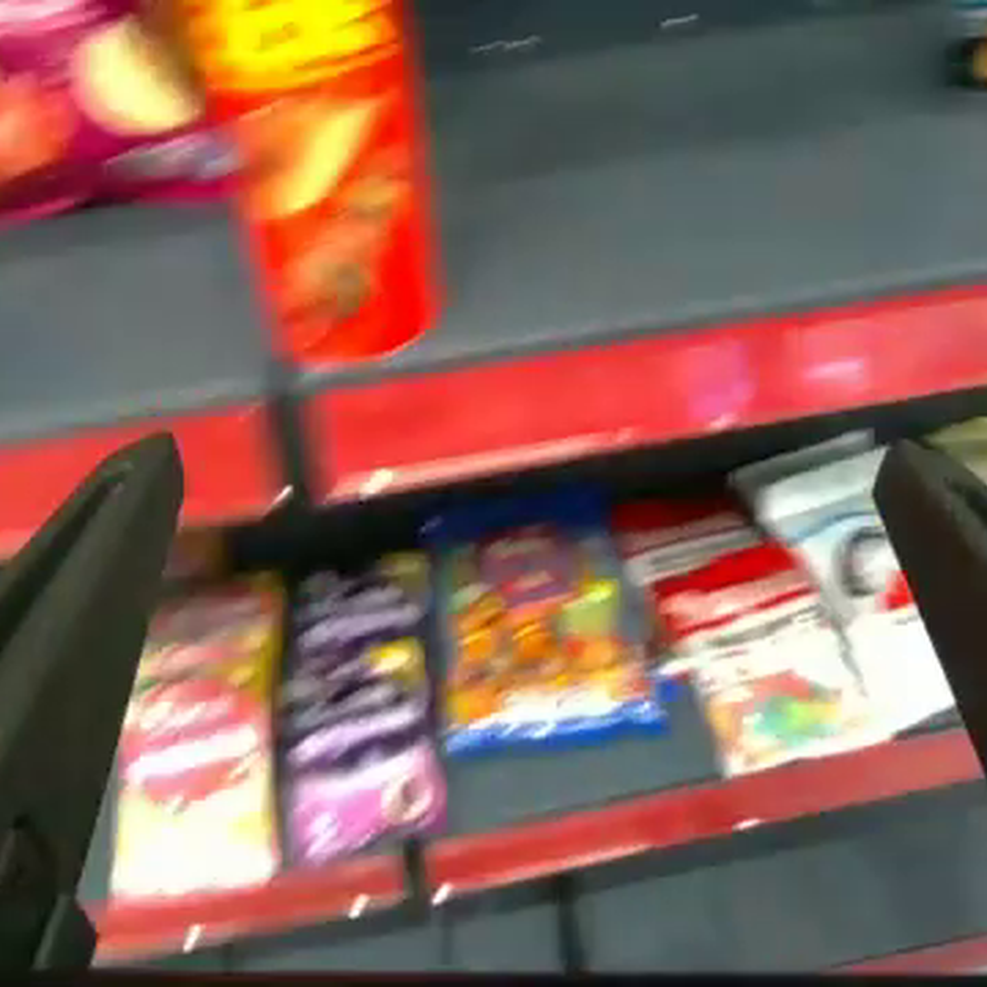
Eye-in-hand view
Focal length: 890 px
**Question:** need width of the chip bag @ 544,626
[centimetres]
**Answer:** 15.5 cm.

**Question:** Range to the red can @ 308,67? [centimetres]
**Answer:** 26.9 cm.

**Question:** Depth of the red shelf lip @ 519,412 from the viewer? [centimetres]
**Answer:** 34.0 cm.

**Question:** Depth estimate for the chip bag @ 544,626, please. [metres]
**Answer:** 0.713 m.

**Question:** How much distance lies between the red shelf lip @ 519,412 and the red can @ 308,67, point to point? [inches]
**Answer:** 5.4 in.

